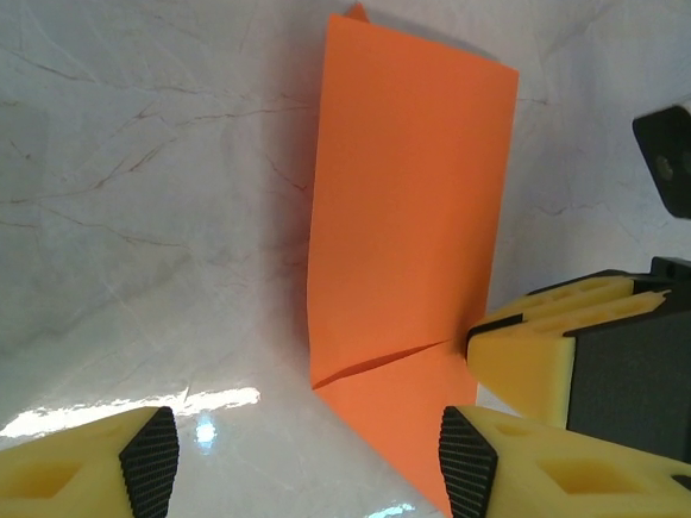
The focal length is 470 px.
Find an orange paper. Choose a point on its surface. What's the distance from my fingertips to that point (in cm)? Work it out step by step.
Where the fingertips would meet: pixel (307, 429), depth ≈ 9.3 cm
Orange paper: pixel (414, 129), depth ≈ 15.2 cm
Forward = object depth - fingertip depth = 15.2 - 9.3 = 5.9 cm
Right of the fingertips ≈ 3.5 cm
Down from the fingertips ≈ -7.5 cm
Distance = √(forward² + right² + down²) = √(5.9² + 3.5² + (-7.5)²) = 10.2 cm
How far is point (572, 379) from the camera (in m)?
0.140
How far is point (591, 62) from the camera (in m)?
0.217
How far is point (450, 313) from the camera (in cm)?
17.5
